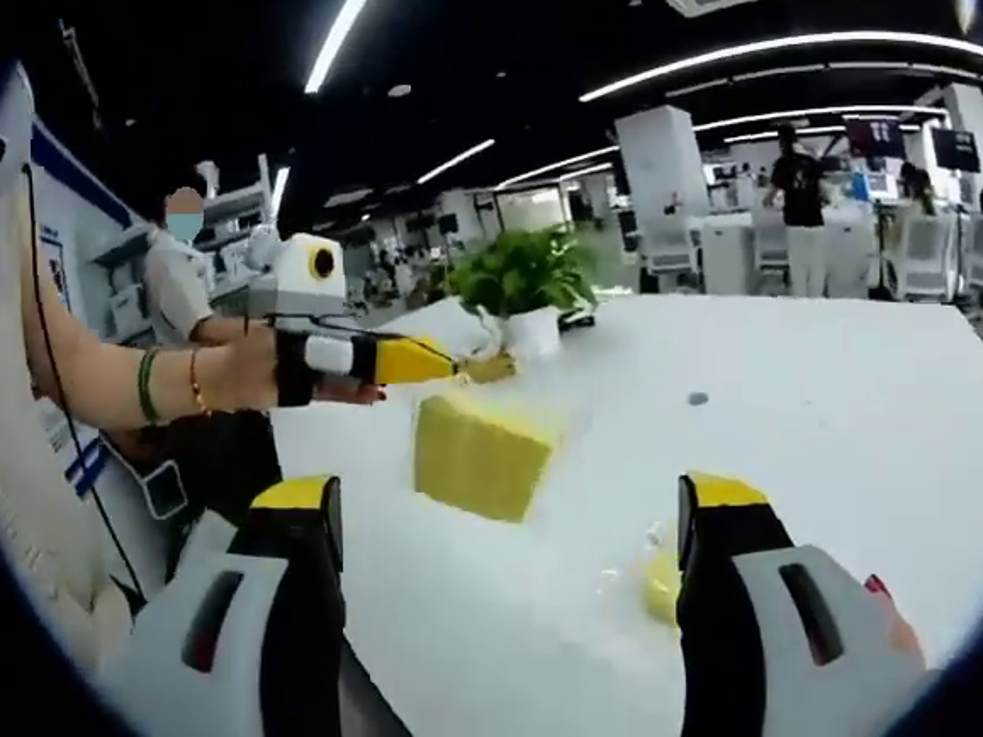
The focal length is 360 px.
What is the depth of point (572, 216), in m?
5.506
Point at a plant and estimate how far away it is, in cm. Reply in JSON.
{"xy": [527, 270], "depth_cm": 80.9}
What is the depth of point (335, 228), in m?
5.363
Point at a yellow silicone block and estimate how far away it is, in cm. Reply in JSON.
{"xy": [481, 455], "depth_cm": 20.7}
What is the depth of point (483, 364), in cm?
81.1
